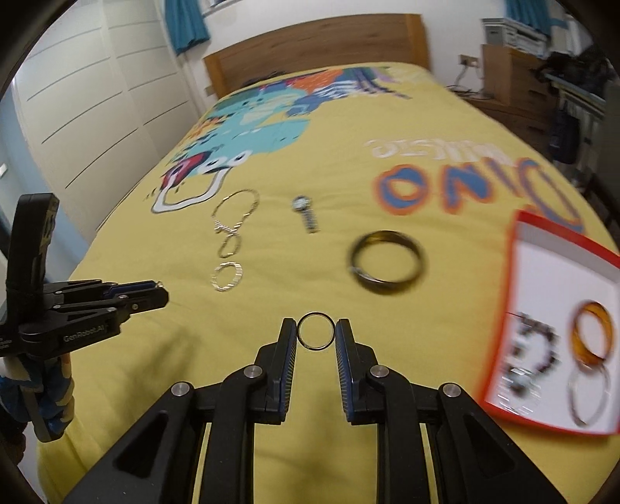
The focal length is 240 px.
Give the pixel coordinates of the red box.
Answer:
[558,330]

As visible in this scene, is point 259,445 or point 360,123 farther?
point 360,123

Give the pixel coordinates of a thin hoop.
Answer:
(589, 395)

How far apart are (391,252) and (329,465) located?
204 mm

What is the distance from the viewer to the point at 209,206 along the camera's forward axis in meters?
0.386

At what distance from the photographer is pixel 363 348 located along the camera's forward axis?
9.5cm

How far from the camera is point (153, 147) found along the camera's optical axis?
116.2 cm

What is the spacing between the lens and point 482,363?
0.149 meters

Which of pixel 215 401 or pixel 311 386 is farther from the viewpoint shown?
pixel 311 386

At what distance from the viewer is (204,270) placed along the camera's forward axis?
28.8 cm

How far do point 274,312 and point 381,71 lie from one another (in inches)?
50.98

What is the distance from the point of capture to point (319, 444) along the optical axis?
14.0 cm

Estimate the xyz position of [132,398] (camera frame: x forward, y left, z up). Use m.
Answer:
(0.190, 0.221, -0.160)

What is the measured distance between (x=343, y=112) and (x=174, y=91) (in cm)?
159.5

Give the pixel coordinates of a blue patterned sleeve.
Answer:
(50, 395)

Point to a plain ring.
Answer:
(316,332)

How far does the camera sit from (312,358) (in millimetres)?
188

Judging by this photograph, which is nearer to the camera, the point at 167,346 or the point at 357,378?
the point at 357,378

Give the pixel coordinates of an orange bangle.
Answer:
[593,335]

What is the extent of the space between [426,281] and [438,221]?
8.8 centimetres

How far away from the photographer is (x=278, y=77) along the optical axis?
1113 mm

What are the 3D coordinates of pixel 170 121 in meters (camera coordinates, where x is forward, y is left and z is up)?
(1.273, 1.057, 1.046)
